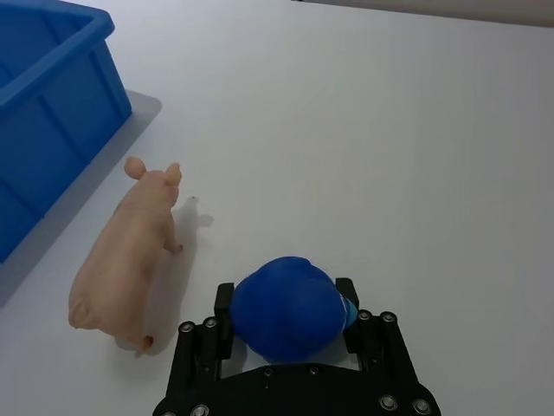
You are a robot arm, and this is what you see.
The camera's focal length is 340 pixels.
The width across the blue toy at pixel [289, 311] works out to 4cm.
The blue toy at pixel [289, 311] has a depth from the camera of 13cm.
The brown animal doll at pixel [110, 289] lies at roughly 13cm from the camera.
